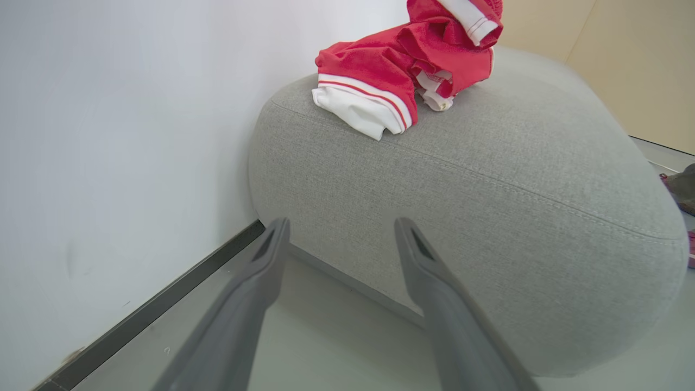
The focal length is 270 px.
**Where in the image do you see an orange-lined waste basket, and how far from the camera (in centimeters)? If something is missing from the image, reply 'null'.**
null

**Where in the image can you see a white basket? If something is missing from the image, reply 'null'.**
null

**Distance of the surface at (84, 220) relative to the surface at (600, 304) in centimeters? Use a full sentence.**
Between the surface at (600, 304) and the surface at (84, 220), the distance is 55.0 centimetres.

**Give me the depth of the pale wall at pixel (108, 135). Measure in centimeters. Use a full sentence. If something is missing from the image, reply 'null'.**
Along the camera's viewing axis, the pale wall at pixel (108, 135) is 28.5 centimetres out.

**what is distance of the surface at (390, 318) to the camera
Measure in centimeters. Use a full sentence.**
The distance between the lens and the surface at (390, 318) is 47.7 centimetres.

